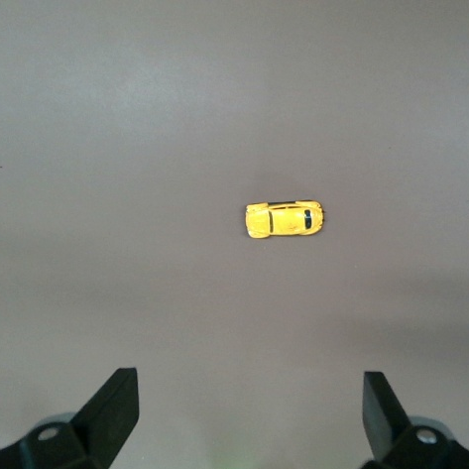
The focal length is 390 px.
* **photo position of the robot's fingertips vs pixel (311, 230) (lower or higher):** lower
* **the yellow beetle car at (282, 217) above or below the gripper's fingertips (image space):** above
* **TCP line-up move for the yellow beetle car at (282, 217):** right: 1.8 cm; up: 4.8 cm
